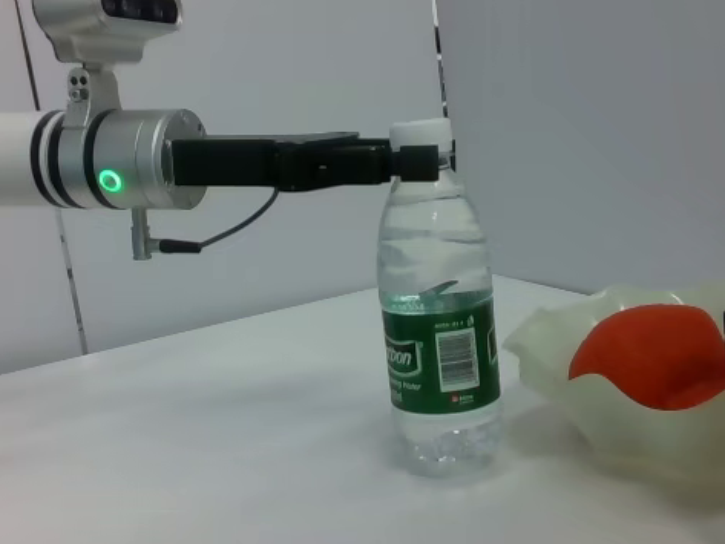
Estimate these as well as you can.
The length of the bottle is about 7.2 inches.
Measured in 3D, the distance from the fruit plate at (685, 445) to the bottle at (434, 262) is 5.7 inches.
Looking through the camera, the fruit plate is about 16.7 inches away.
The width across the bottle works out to 2.3 inches.
